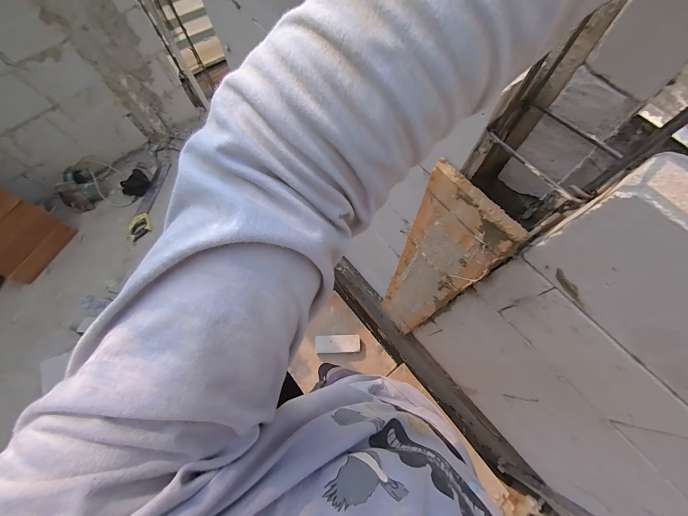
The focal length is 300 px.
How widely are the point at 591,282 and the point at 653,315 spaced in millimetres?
68

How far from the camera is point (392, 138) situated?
0.14m

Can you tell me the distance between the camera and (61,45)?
50.31 inches

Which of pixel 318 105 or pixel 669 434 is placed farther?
pixel 669 434

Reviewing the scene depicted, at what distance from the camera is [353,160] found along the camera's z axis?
0.14m

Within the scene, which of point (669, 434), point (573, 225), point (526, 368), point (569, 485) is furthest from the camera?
point (569, 485)

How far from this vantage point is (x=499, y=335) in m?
0.72

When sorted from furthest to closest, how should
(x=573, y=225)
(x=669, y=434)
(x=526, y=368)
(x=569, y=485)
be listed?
(x=569, y=485), (x=526, y=368), (x=669, y=434), (x=573, y=225)

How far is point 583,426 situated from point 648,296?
468mm

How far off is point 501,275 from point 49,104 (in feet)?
6.67

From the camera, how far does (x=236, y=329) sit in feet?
0.44

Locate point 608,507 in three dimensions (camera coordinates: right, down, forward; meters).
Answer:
(0.729, 0.688, 0.833)

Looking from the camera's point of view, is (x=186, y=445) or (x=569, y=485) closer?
(x=186, y=445)

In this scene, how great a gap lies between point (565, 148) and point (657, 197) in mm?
145

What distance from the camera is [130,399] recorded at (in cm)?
12.1

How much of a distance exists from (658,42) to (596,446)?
0.78 metres

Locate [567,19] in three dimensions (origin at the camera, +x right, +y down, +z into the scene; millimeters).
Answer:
(90, -96, 122)

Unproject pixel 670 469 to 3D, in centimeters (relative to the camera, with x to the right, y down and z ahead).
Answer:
(55.6, 36.0, 51.6)

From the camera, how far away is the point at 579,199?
34.3 cm

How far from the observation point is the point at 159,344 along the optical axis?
0.419 ft

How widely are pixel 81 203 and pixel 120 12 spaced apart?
0.97 m

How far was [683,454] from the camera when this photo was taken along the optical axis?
1.551 feet

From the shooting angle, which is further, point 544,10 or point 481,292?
point 481,292
